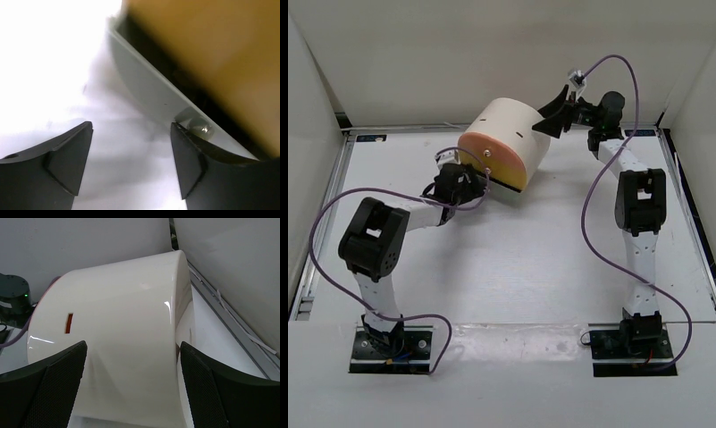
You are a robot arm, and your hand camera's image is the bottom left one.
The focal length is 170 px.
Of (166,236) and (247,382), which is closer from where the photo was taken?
(247,382)

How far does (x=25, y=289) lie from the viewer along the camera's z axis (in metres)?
0.320

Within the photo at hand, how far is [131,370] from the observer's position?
0.515 ft

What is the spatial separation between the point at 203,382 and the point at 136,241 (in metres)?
0.776

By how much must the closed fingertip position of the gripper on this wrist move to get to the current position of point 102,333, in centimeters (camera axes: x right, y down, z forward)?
(-3.0, -0.9, 1.7)

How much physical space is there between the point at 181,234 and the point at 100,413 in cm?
68.6

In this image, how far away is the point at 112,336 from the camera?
163mm

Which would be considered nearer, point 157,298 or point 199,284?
point 157,298

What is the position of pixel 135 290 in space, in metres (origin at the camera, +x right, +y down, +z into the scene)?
(-0.004, -0.036, 0.173)

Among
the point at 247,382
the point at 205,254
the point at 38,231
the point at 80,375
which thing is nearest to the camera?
the point at 247,382

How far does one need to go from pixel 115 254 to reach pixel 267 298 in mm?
639

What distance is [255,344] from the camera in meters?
0.372

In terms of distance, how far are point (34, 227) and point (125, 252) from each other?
1.202ft

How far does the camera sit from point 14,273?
0.768 m

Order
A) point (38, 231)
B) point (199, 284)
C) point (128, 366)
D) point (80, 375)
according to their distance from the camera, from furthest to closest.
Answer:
point (38, 231), point (199, 284), point (128, 366), point (80, 375)

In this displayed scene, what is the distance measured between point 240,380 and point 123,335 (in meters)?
0.107

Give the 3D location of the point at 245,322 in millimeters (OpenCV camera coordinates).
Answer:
(262, -8, 423)

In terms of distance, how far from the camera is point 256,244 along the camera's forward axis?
0.305 m

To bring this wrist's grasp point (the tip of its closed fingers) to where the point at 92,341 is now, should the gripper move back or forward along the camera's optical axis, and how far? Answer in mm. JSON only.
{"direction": "forward", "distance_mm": 20}

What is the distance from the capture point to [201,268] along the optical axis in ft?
1.927

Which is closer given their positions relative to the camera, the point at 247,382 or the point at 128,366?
the point at 247,382

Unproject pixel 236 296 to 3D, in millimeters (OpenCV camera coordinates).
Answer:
(243, -72, 427)

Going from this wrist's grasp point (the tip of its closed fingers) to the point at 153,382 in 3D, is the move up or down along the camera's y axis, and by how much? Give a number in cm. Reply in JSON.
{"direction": "down", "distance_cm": 3.4}

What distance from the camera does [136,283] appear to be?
178 mm

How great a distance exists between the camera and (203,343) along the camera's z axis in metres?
0.399

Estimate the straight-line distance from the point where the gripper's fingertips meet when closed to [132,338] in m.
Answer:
0.008

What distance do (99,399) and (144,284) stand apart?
127 mm
